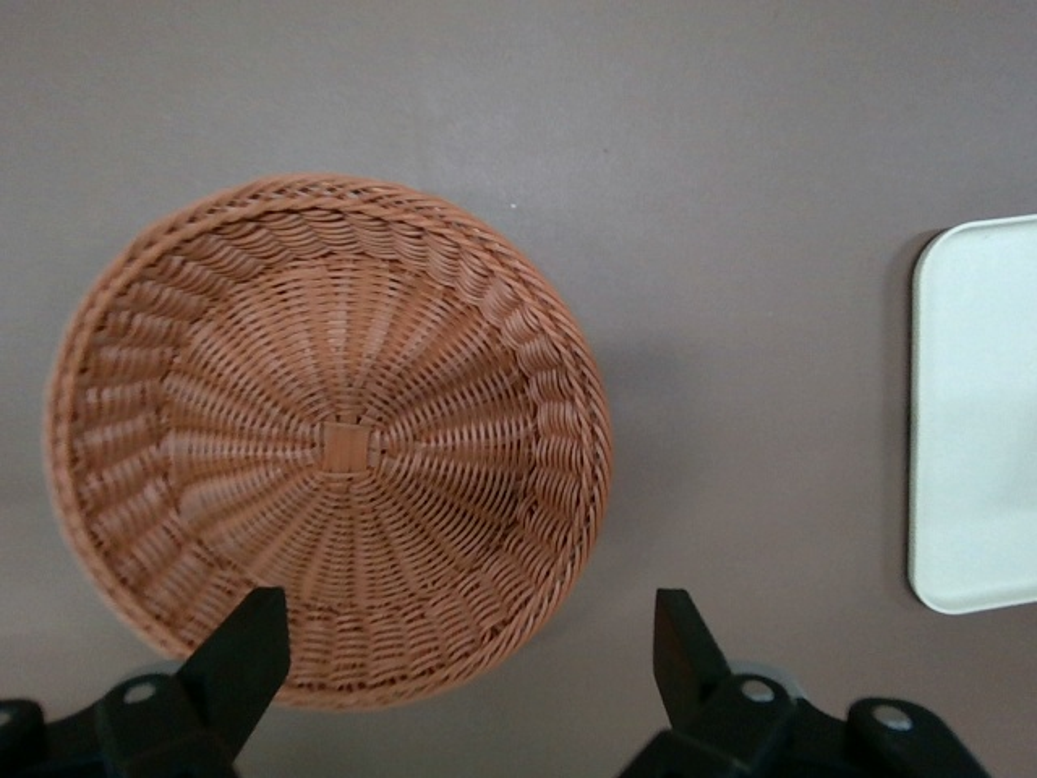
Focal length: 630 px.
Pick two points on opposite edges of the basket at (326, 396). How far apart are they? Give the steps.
Physical size ≈ 28.8 cm
Edge pixels: (71, 327), (590, 547)
Apparent size = √((590 − 71)² + (547 − 327)²) = 564 px
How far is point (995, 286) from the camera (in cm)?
39.6
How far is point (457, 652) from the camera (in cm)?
36.5
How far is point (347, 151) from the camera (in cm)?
35.1
